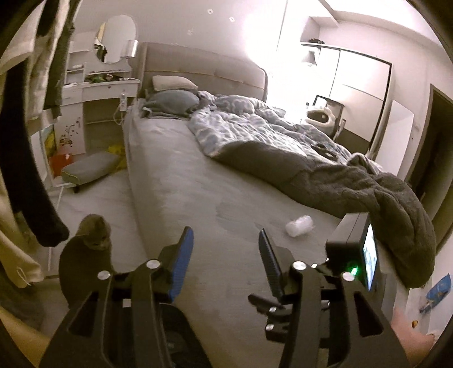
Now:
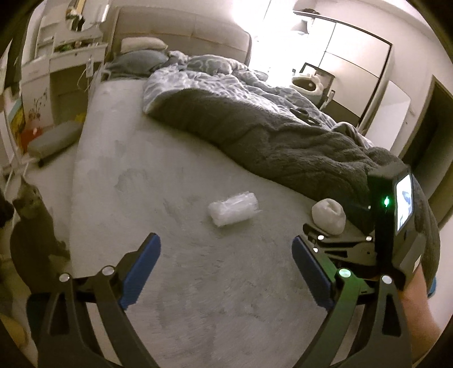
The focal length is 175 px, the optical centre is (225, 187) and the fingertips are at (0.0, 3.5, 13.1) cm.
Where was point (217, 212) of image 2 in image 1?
[292, 228]
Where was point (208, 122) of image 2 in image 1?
[268, 168]
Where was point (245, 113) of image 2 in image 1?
[293, 161]
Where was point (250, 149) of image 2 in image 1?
[299, 187]
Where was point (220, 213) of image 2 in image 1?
[294, 228]
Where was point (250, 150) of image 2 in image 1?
[299, 188]
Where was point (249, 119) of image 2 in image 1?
[296, 166]
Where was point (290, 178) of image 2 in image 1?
[326, 205]
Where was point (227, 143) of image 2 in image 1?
[283, 184]
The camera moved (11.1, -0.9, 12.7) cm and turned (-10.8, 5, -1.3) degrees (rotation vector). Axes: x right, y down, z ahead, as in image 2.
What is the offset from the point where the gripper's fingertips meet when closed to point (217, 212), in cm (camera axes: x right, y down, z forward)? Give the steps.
Same point in image 1: (292, 228)
Lens distortion: too large to triangulate
Depth by eye ≈ 20.5 cm
Right of the camera = (x − centre x) × depth ÷ focal length = (217 − 225) × 20.5 ÷ 175 = -0.9 cm
Down from the camera = (y − centre y) × depth ÷ focal length = (212 − 187) × 20.5 ÷ 175 = 2.9 cm
Offset = (right, down, depth) − fingertips = (-0.9, 2.9, 20.5) − (0.0, 3.5, 13.1) = (-0.9, -0.6, 7.4) cm
Would closing now pinch that exact spot? no
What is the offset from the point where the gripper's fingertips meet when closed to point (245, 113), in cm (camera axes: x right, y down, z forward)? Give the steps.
Same point in image 1: (293, 161)
Lens distortion: too large to triangulate
Depth by eye ≈ 30.6 cm
Right of the camera ≈ 3.8 cm
Down from the camera ≈ -13.9 cm
Offset = (right, down, depth) − fingertips = (3.8, -13.9, 30.6) − (0.0, 3.5, 13.1) = (3.8, -17.4, 17.5) cm
Would closing now pinch that exact spot? no
